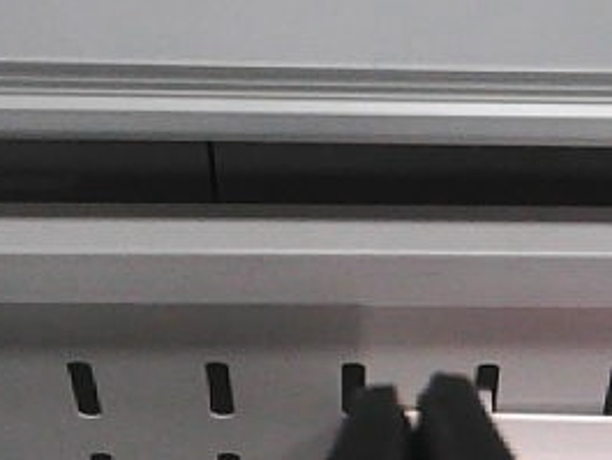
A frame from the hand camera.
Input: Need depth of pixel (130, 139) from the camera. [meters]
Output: 0.275 m.
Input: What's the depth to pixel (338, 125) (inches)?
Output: 10.2 in.
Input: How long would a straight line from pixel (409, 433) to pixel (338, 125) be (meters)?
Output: 0.165 m.
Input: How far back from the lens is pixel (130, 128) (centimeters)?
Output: 26.6 cm.
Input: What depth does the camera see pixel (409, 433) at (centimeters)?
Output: 10.1 cm.
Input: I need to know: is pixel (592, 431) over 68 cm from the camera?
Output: No.
